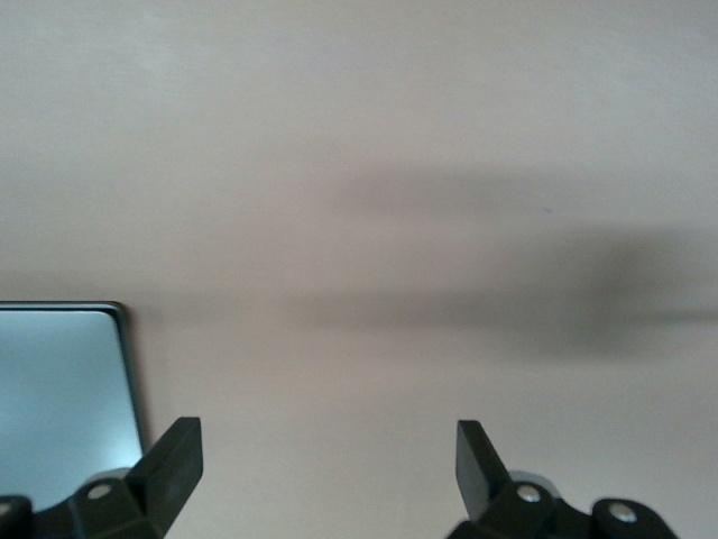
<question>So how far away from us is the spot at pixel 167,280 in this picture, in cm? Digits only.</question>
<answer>33.0</answer>
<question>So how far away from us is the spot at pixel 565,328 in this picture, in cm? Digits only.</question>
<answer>36.8</answer>
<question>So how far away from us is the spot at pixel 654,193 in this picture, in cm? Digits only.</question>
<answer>33.3</answer>
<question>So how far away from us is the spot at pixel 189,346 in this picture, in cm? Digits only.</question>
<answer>35.0</answer>
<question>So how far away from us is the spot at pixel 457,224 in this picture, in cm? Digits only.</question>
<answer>33.0</answer>
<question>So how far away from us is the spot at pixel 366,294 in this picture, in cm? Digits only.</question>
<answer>34.5</answer>
